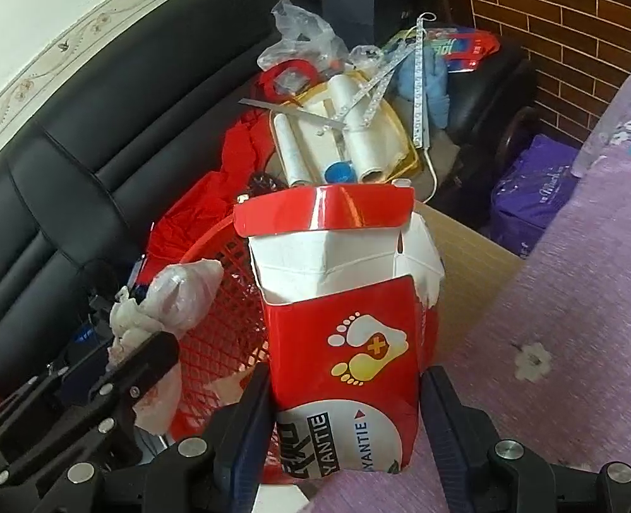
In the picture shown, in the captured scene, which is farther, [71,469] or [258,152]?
[258,152]

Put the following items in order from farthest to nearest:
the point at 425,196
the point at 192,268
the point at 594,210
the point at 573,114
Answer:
1. the point at 573,114
2. the point at 425,196
3. the point at 594,210
4. the point at 192,268

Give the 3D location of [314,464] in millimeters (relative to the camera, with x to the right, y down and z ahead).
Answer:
(-1, 61, 103)

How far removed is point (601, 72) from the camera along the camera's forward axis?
2.053ft

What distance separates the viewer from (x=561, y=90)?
2.535 feet

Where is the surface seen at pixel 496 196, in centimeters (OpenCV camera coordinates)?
(43.5, -14.8, 85.7)

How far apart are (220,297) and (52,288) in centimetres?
83.8

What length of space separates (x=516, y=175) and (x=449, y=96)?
0.283 m

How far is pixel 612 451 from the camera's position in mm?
151

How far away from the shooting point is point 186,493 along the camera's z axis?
0.062 metres

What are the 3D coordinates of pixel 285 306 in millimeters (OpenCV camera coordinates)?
(-8, 13, 104)

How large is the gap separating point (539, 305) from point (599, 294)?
4.5 centimetres

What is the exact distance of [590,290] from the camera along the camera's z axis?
20.9cm

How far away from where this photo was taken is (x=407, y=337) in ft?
0.351

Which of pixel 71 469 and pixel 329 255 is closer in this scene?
pixel 71 469

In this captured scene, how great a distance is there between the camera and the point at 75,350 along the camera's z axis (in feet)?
2.907

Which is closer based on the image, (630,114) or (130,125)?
(630,114)

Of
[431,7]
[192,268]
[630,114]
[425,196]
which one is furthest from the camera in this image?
[431,7]

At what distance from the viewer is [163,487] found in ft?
0.203

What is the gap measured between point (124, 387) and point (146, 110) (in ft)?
3.059

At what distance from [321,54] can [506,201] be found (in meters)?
0.572

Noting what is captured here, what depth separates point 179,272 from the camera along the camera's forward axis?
0.183 metres

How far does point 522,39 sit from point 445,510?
103.4 centimetres
